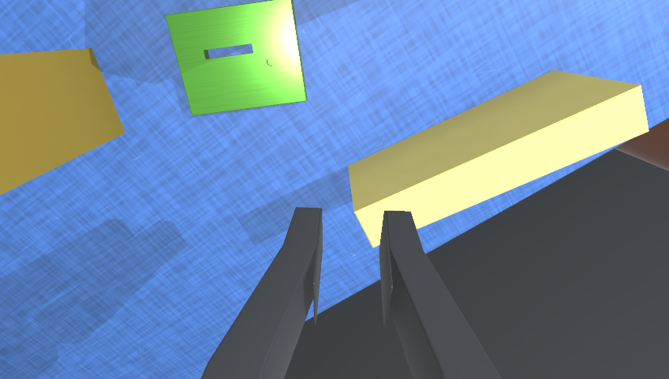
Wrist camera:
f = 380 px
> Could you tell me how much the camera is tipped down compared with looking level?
Roughly 67 deg
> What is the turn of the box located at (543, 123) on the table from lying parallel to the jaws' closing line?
Roughly 28 deg
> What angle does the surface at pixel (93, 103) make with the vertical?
Roughly 0 deg
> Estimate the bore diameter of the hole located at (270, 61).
Roughly 0.5 cm
